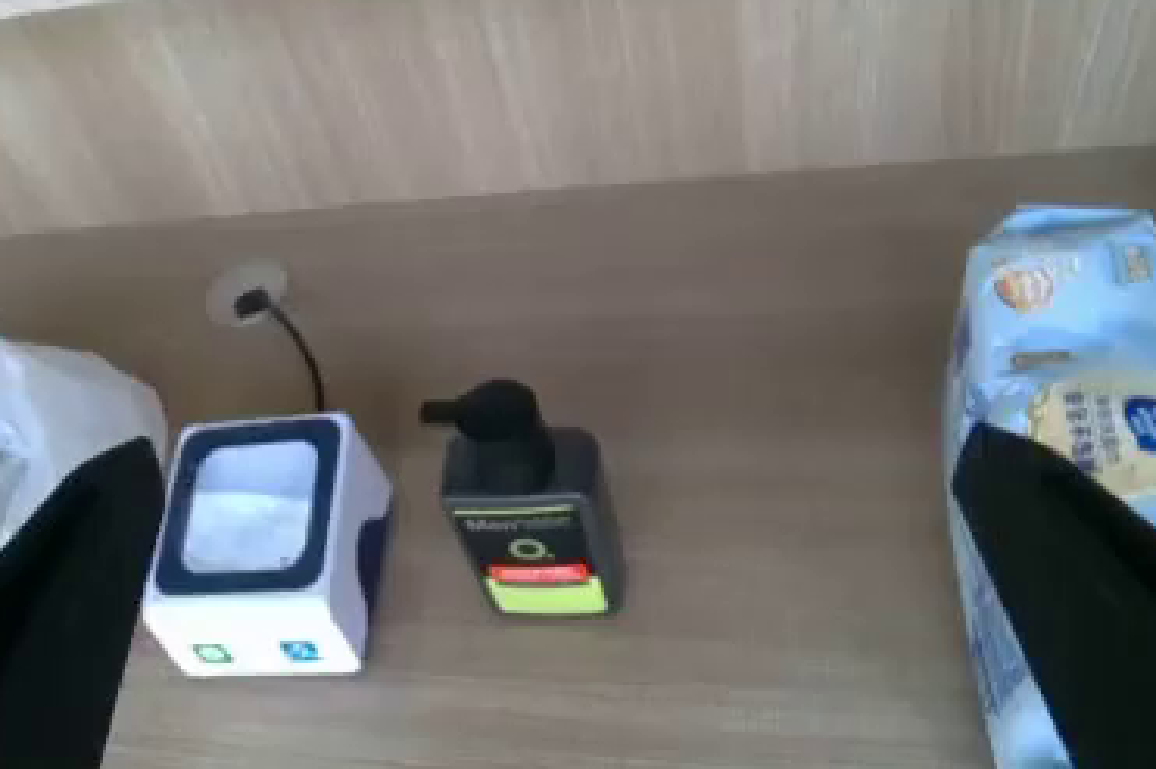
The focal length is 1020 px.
(1) pos of the bottle relative to cam, x right, y up, z backward, in cm
Solution: 2.0, 1.8, -39.6
